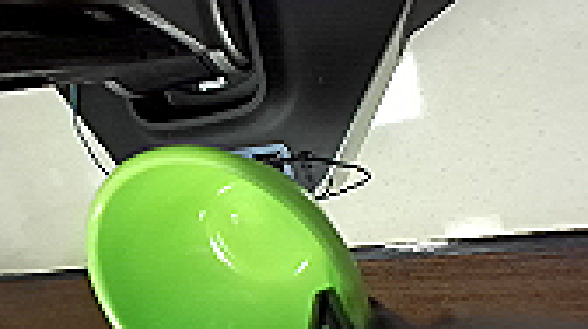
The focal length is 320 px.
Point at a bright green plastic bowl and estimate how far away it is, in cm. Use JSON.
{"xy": [218, 250], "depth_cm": 17.8}
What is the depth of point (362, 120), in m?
0.416
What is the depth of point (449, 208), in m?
0.736
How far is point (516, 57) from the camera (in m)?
0.602
